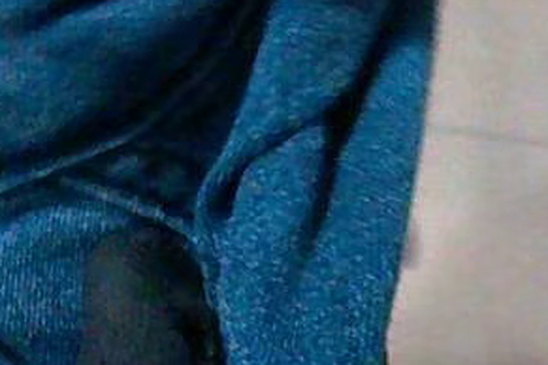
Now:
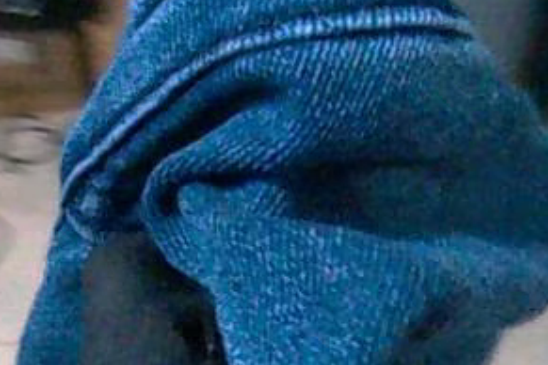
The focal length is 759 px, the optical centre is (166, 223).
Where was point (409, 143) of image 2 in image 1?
moved
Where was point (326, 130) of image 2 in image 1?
moved
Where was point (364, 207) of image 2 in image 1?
moved
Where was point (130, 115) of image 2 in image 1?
moved
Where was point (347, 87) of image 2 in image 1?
moved
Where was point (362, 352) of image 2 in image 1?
on the gripper
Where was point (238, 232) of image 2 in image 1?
moved
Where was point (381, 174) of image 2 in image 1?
moved
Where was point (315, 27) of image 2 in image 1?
moved
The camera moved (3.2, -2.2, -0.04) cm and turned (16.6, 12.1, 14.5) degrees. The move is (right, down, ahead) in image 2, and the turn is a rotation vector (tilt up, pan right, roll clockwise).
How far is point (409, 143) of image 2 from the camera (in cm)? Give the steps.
Same point in image 1: it moved, so can't triangulate
Estimated depth ≈ 8.1 cm
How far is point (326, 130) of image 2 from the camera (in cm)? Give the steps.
Same point in image 1: it moved, so can't triangulate
Estimated depth ≈ 7.7 cm
